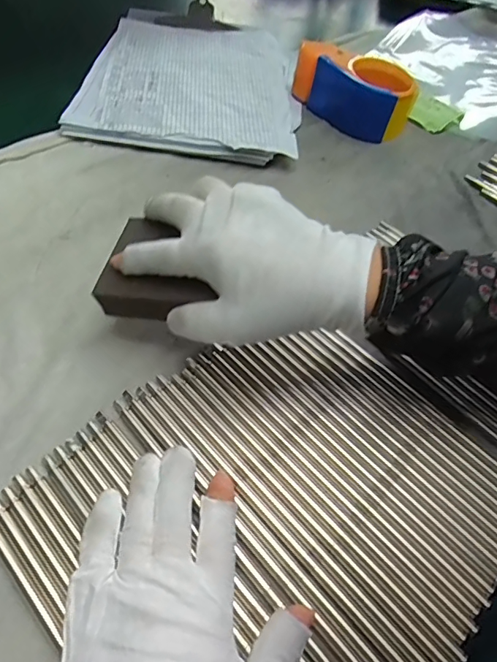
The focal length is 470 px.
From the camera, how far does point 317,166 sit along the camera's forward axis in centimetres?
50.8

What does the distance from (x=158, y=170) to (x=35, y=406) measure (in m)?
0.27

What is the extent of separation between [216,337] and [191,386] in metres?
0.07

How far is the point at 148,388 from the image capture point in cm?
31.5

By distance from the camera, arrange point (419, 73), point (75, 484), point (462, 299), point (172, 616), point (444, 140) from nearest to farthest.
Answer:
point (172, 616) < point (462, 299) < point (75, 484) < point (444, 140) < point (419, 73)

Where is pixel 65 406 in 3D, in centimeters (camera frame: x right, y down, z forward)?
(-11.8, 4.9, 30.1)

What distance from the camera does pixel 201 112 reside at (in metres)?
0.51

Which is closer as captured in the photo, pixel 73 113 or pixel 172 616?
pixel 172 616

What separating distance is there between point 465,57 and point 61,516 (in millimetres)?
964

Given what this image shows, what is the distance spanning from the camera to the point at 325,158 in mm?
519

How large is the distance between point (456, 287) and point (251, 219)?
0.373 feet

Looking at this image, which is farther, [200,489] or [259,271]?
[200,489]

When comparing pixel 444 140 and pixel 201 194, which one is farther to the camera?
pixel 444 140

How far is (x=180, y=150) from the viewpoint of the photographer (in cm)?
47.5

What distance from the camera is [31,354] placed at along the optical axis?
32.4 cm

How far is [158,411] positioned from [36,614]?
12.3cm

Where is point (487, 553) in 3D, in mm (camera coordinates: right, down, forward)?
(140, 130, 273)

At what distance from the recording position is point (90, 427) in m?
0.29

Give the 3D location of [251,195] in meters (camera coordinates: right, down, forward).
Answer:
(0.002, -0.080, 0.275)

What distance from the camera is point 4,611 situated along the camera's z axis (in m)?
0.23

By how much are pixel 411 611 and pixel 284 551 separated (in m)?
0.07

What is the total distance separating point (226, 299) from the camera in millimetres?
248

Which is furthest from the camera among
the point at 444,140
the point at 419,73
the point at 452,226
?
the point at 419,73
